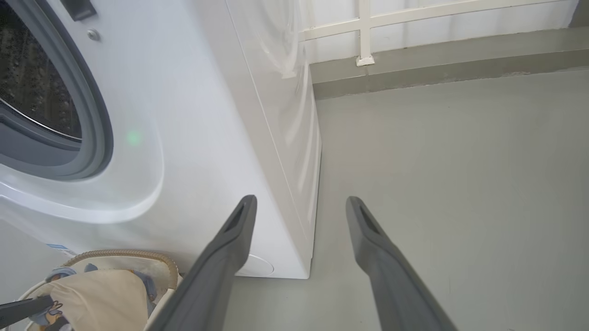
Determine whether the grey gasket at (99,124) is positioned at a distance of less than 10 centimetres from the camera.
Nope.
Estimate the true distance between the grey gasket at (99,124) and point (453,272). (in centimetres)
54.4
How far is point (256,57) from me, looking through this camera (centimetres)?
21.5
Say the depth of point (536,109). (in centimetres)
59.6
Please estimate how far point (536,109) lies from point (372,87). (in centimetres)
47.6
